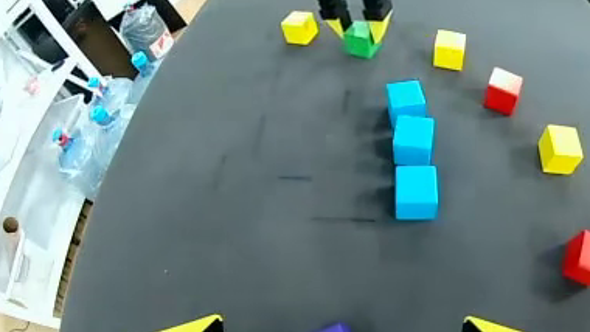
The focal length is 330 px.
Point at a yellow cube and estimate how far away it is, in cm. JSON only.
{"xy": [562, 155], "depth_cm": 21.9}
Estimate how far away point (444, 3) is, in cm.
36.9
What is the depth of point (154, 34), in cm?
156.5
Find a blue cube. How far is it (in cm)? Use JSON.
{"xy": [416, 199], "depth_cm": 22.3}
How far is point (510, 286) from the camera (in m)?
0.213
